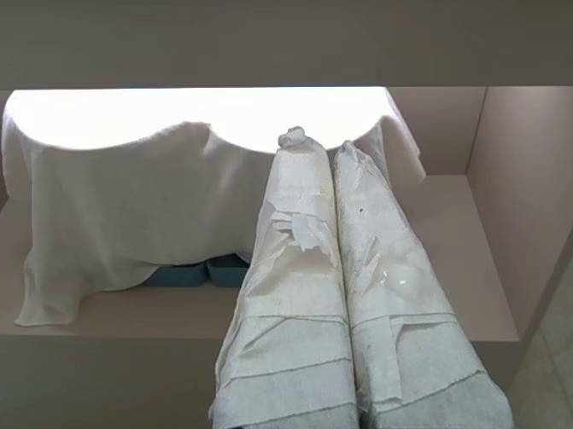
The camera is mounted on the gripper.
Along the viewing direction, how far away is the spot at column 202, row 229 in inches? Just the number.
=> 28.9
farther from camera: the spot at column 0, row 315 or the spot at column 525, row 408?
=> spot at column 525, row 408
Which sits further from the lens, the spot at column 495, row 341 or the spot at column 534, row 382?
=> spot at column 534, row 382
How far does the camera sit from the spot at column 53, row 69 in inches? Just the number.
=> 18.8
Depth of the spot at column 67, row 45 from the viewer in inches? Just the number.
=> 18.1
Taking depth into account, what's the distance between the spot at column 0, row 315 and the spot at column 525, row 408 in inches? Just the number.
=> 38.1
